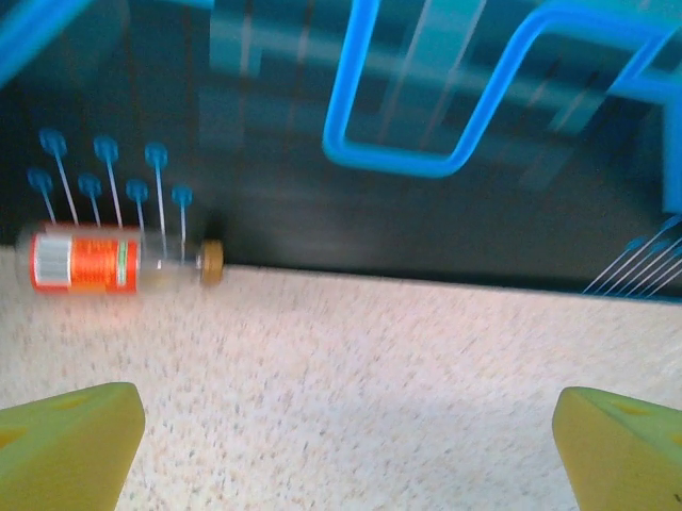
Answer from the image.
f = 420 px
[INFO] point (418, 233) distance from point (336, 230) (inches): 3
[INFO] point (512, 147) distance from point (49, 230) (inches): 16
[INFO] point (336, 230) distance to camera (inches): 16
[INFO] point (49, 230)/point (568, 301) farther from lens: point (568, 301)
